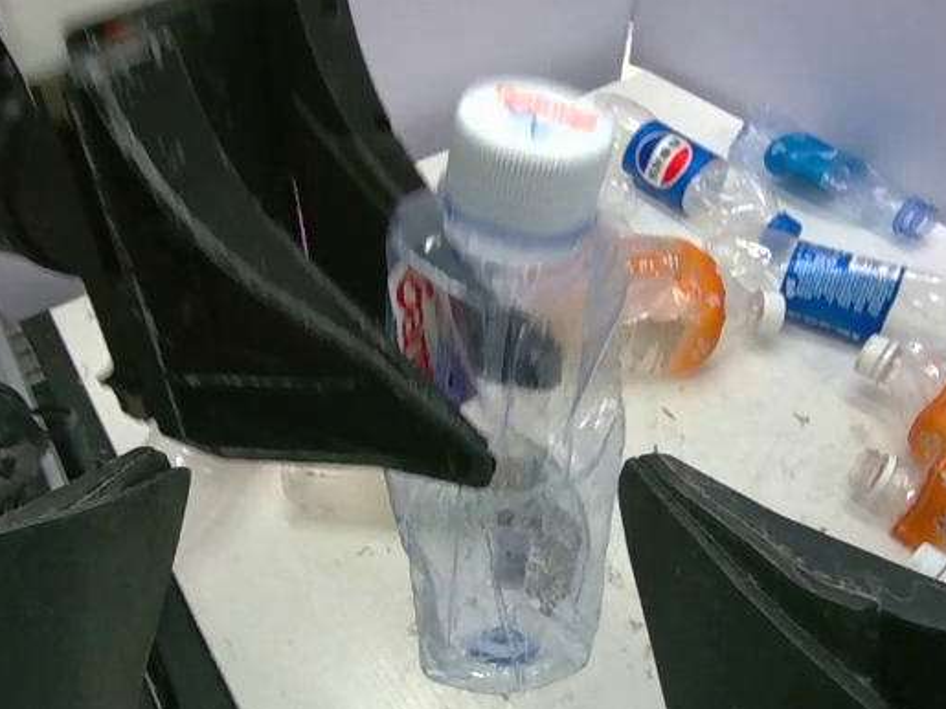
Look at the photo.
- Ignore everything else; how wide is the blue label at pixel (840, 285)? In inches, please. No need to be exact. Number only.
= 3
